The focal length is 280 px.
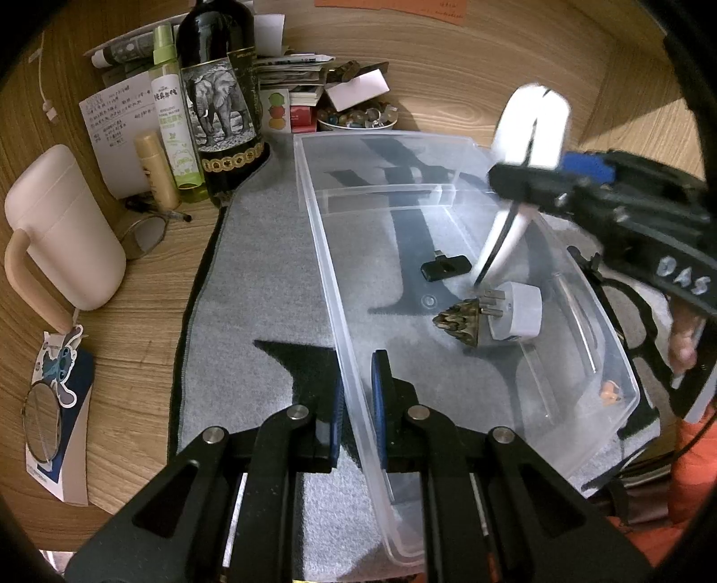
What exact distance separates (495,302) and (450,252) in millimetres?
74

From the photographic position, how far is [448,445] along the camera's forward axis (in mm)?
63

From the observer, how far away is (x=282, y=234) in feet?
0.750

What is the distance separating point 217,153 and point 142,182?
13.5 centimetres

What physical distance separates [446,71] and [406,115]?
10.2 centimetres

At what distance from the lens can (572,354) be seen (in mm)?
181

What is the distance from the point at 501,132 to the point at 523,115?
1.5cm

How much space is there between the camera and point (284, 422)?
2.86 inches

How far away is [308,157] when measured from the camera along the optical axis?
0.656 ft

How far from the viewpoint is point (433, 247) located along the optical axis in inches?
9.20

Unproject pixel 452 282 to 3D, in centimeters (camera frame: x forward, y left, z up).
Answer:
(21.4, -7.7, 0.7)

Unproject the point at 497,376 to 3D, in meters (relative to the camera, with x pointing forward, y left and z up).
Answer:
(0.170, -0.098, -0.061)

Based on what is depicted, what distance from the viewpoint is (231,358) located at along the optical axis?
6.50 inches

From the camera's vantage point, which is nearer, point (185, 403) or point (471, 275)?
point (185, 403)

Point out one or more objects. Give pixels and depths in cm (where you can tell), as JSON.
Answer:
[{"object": "white plug adapter", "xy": [516, 316], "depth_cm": 16.1}, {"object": "small bronze ornament", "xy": [460, 323], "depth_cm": 17.3}, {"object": "clear plastic bin", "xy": [341, 251]}]

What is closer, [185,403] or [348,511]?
[348,511]

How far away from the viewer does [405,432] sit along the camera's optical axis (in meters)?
0.073

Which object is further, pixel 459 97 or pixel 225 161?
pixel 459 97
